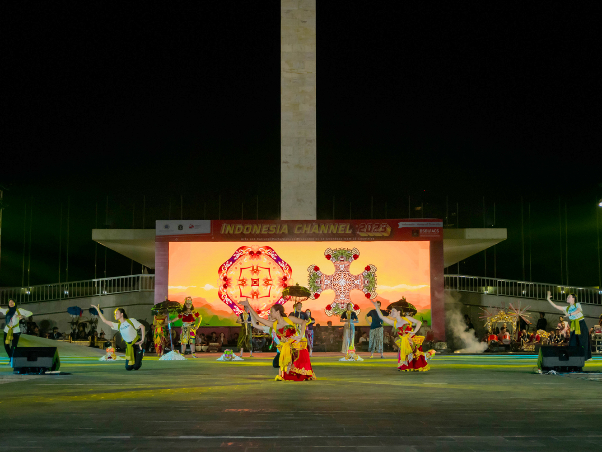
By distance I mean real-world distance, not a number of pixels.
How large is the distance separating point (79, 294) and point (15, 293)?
9.62ft

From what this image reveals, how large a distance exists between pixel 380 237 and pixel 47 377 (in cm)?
1463

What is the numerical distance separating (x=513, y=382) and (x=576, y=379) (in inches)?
50.1

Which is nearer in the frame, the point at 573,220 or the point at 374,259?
the point at 374,259

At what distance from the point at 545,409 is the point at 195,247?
59.1 feet

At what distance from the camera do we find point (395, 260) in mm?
24271

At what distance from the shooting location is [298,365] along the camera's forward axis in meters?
11.1

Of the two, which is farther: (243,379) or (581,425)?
(243,379)

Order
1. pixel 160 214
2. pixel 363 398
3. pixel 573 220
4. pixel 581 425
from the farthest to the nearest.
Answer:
pixel 573 220 > pixel 160 214 > pixel 363 398 > pixel 581 425

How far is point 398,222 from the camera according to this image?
79.3 feet

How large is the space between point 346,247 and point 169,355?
8.54m

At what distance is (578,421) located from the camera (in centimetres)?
682

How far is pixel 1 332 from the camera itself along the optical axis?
2131 cm

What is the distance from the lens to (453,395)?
354 inches

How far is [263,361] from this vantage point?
1712cm

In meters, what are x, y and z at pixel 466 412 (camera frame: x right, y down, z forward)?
(1.80, 2.03, 7.38)

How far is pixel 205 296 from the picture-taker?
2407cm

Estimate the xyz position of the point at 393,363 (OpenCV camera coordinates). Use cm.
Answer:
(223, 330, 1638)

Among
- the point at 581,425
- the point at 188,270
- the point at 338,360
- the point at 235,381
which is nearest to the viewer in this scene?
the point at 581,425

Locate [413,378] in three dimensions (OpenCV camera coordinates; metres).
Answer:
(1.92, 2.60, 11.59)

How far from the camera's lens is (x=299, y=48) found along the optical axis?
1118 inches

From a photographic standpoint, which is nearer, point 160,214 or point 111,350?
point 111,350

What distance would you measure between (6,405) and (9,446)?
2780 mm
